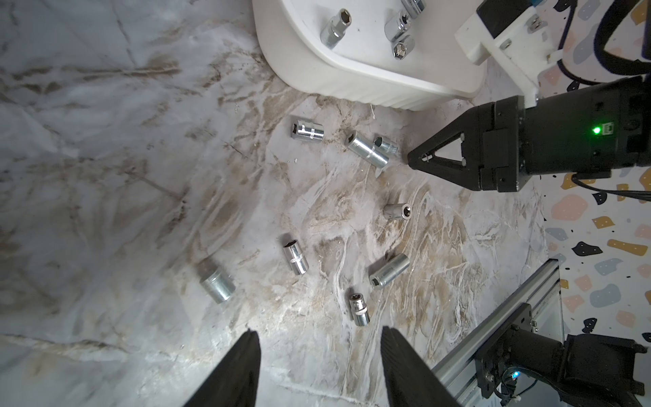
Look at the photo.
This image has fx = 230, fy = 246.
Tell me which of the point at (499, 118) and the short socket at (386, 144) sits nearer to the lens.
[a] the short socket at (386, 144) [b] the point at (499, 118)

b

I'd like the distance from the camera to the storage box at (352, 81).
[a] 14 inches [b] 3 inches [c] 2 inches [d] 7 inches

d

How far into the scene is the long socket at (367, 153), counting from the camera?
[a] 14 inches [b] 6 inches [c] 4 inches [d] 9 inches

d

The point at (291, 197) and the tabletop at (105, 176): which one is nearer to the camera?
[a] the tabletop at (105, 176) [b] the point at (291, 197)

a

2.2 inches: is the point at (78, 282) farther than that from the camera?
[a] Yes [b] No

a

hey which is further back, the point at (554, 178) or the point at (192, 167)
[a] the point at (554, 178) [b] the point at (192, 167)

a

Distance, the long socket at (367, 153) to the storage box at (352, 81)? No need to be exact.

3 inches

